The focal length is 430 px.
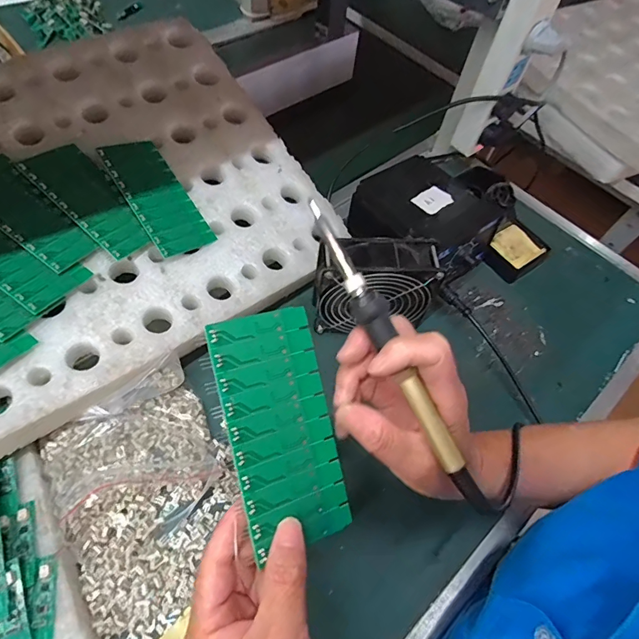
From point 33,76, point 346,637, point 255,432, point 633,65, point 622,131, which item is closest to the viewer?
point 255,432

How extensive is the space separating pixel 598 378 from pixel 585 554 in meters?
0.30

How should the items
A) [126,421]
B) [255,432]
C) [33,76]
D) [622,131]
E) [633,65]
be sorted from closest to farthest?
[255,432]
[126,421]
[33,76]
[622,131]
[633,65]

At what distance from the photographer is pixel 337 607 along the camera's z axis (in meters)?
0.36

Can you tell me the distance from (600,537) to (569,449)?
0.282 feet

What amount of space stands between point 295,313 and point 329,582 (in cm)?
24.9

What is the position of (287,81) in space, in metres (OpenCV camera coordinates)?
(-0.049, -0.359, 0.642)

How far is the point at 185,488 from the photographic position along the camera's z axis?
1.281 ft

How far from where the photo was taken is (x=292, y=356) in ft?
0.86

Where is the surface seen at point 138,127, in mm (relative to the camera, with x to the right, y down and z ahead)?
(-205, -218, 481)

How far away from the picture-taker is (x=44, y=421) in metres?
0.34

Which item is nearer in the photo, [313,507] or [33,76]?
[313,507]

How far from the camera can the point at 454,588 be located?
1.230ft

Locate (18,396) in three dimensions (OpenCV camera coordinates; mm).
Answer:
(-240, 61, 341)

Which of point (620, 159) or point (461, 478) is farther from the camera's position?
point (620, 159)

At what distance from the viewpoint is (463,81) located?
1.810ft

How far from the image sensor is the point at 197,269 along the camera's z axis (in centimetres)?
43.8

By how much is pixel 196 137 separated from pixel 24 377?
0.31 m

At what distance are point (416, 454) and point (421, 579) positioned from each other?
0.629 feet

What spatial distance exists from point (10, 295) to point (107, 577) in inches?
9.68

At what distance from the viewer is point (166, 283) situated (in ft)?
1.38

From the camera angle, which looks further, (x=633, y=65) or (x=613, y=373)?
(x=633, y=65)

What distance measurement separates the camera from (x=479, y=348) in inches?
19.69
